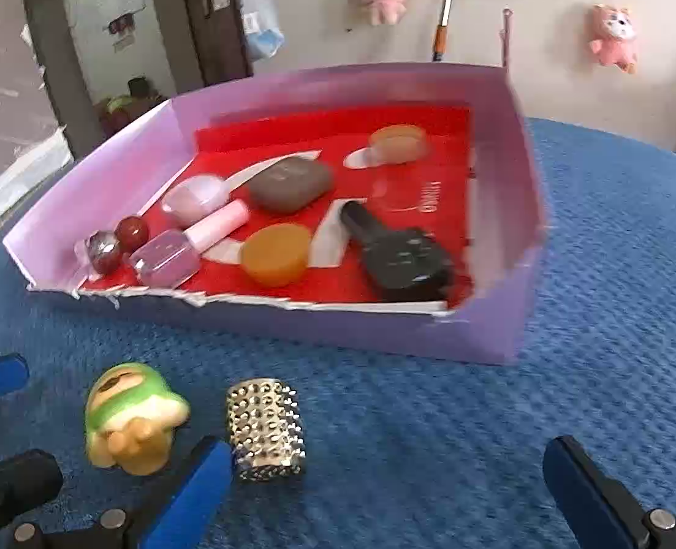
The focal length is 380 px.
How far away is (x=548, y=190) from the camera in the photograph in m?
0.224

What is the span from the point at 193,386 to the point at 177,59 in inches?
66.61

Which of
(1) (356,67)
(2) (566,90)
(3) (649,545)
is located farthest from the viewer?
(2) (566,90)

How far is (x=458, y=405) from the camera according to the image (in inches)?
4.96

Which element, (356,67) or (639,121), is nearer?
(356,67)

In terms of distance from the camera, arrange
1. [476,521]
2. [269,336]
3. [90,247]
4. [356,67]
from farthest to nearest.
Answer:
[356,67], [90,247], [269,336], [476,521]

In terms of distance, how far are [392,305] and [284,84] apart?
0.852 feet

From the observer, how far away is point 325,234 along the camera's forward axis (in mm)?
215

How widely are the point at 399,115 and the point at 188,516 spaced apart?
29.1 centimetres

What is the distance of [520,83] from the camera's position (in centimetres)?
107.1

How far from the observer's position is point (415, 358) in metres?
0.144

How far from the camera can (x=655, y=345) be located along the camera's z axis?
0.124 metres

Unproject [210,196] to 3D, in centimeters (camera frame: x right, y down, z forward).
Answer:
(-8.7, -5.4, 24.1)

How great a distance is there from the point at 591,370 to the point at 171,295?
173 mm

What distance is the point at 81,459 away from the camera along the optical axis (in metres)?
0.133

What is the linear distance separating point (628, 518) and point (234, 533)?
12.0cm

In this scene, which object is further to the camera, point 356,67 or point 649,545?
point 356,67

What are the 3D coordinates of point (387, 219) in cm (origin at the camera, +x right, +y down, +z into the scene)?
(2.8, -3.2, 21.5)

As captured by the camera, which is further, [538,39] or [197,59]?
[197,59]

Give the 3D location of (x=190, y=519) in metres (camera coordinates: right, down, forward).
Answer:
(-0.040, 0.060, 0.075)

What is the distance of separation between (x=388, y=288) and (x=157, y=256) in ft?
0.436

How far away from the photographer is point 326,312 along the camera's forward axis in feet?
0.407

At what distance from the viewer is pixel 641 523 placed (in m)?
0.047
